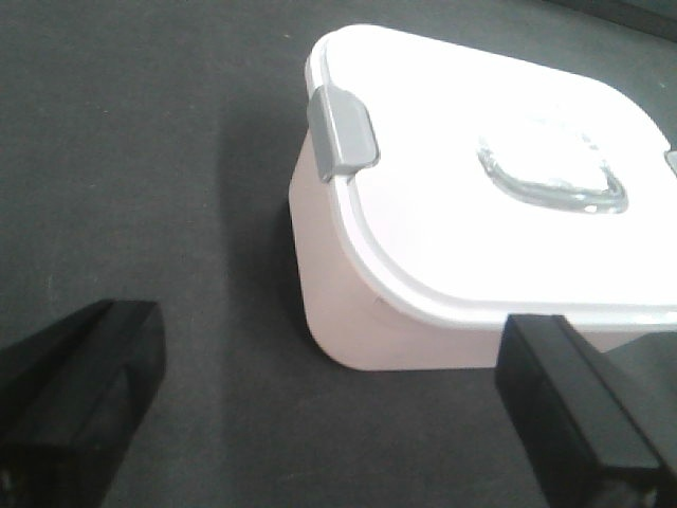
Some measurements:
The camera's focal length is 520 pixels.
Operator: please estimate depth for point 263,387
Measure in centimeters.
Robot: Approx. 36.2 centimeters.
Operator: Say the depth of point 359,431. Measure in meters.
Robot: Approx. 0.369 meters.
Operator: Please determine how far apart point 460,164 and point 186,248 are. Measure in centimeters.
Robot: Approx. 21.2 centimeters.
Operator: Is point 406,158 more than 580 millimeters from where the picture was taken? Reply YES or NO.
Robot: NO.
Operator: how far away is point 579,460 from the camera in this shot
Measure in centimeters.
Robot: Approx. 8.0 centimeters.
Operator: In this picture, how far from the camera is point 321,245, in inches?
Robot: Approx. 14.8 inches.
